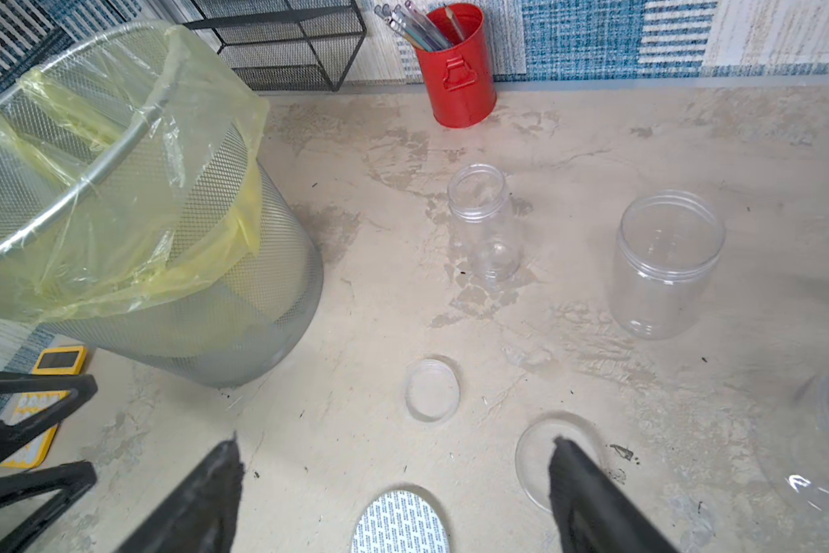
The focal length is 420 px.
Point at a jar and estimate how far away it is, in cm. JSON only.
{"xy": [486, 231], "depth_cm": 37.7}
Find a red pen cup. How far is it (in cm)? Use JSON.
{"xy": [457, 69], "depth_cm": 51.5}
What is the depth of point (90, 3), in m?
0.681
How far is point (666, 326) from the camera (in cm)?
33.7
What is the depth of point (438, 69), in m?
0.517
